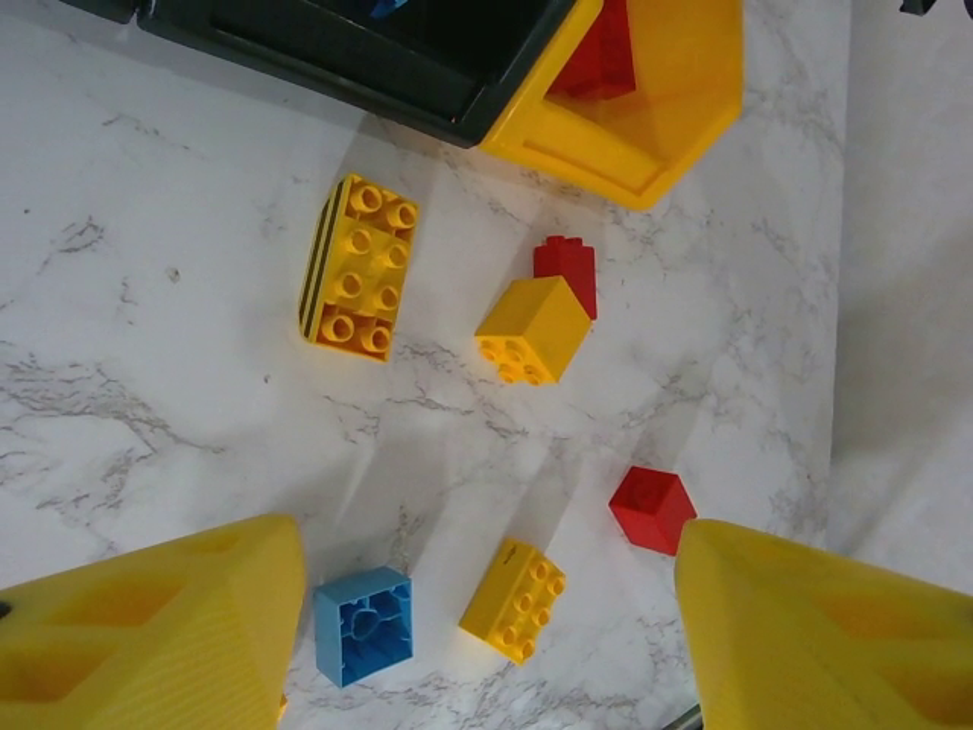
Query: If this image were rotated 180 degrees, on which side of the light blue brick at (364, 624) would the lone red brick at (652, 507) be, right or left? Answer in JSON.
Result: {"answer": "left"}
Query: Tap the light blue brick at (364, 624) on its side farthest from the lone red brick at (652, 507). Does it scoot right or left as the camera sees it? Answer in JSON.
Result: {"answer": "right"}
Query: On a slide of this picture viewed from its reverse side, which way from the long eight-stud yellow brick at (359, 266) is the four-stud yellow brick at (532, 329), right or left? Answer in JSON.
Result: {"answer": "left"}
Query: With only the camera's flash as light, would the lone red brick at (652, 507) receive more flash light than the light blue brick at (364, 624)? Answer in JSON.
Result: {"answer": "no"}
